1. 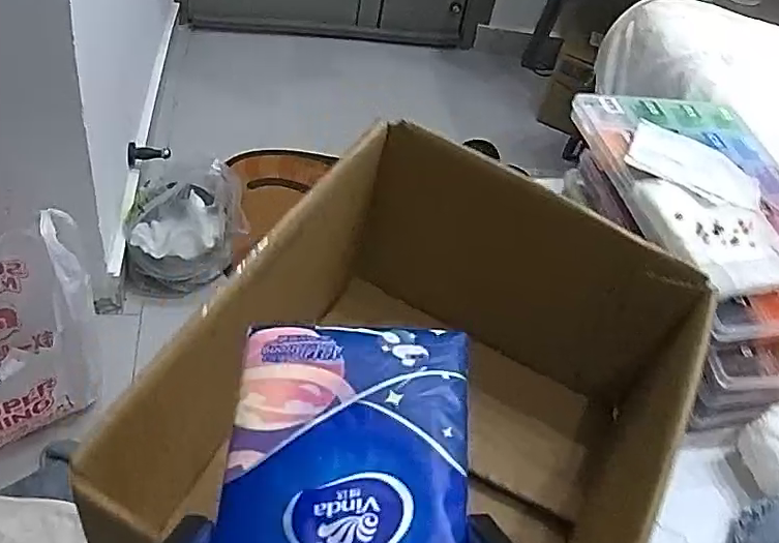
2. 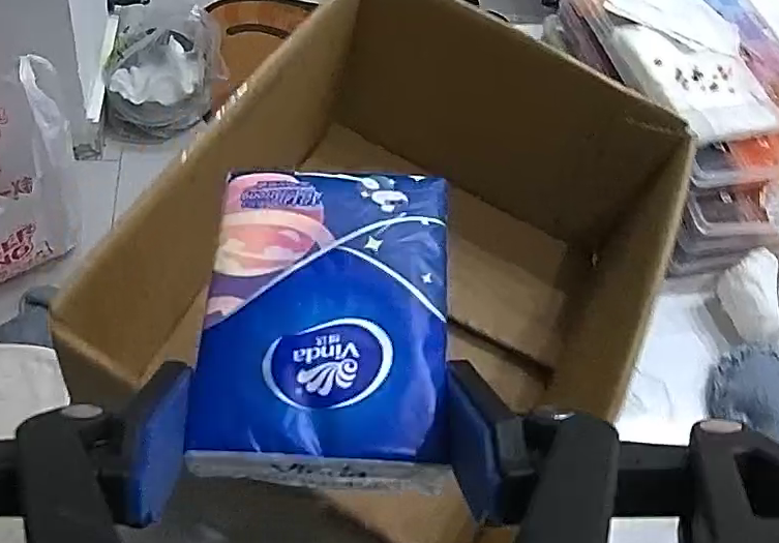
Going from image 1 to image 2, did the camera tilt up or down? down
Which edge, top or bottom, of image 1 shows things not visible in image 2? top
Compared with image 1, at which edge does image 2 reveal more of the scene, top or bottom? bottom
